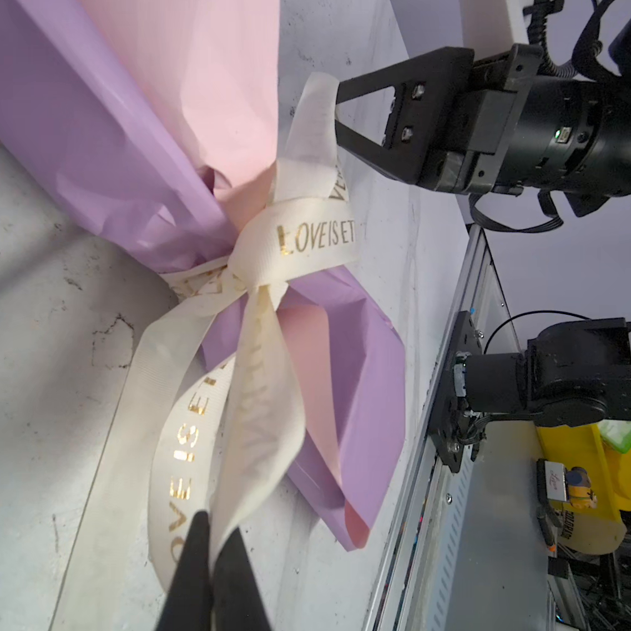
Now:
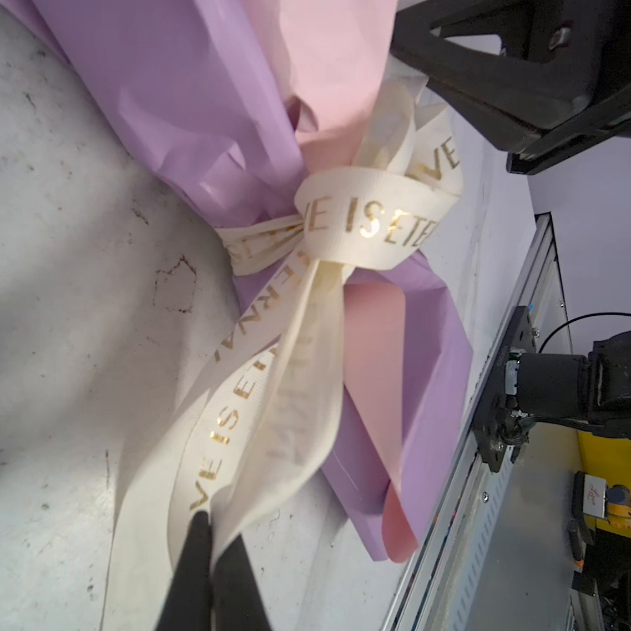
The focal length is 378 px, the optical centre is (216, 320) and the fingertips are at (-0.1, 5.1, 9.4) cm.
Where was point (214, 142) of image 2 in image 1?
[145, 206]
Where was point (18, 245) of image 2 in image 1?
out of view
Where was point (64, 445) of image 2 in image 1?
[9, 515]
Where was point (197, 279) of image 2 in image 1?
[136, 334]
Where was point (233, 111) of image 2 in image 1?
[155, 183]
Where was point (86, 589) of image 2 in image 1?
out of view
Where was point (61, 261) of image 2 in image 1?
out of view
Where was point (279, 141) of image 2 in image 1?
[200, 202]
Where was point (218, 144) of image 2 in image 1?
[149, 208]
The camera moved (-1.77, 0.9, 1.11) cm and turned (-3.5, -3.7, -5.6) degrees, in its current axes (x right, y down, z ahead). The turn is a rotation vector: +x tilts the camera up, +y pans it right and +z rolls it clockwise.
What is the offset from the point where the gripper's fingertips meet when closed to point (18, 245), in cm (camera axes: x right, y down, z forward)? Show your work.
In image 1: out of view, so can't triangulate
Depth by eye ≈ 12.2 cm
Right of the camera = (x - centre x) · depth / focal length = (18 - 216) · 12.2 / 378 = -6.4 cm
Down from the camera = (y - centre y) · depth / focal length = (245 - 320) · 12.2 / 378 = -2.4 cm
From the fingertips = (right, down, depth) - fingertips = (-6.4, -2.4, 12.2) - (-0.1, 5.1, 9.4) = (-6.3, -7.5, 2.8) cm
Is that point where the fingertips would close? no
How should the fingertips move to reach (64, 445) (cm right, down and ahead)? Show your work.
In image 1: (9, 515)
Lens distortion: small
Corrected for the turn = (9, 515) rotated by (3.5, 3.7, 5.6) degrees = (29, 462)
Shift in x = 29 - 64 = -35 px
Pixels from centre = 29 - 216 = -187 px
Depth = (focal length · move right - pixels from centre · move ahead) / shift = (378 · (-1.77) - (-187) · 1.11) / (-35) = (-669.06 - (-207.57)) / (-35) = -461.49 / (-35) = 13.2 cm
Right of the camera ≈ -5.3 cm
Down from the camera ≈ 4.1 cm
From the fingertips = (right, down, depth) - fingertips = (-5.3, 4.1, 13.2) - (-0.1, 5.1, 9.4) = (-5.2, -1.0, 3.8) cm
Is that point where the fingertips would close? no
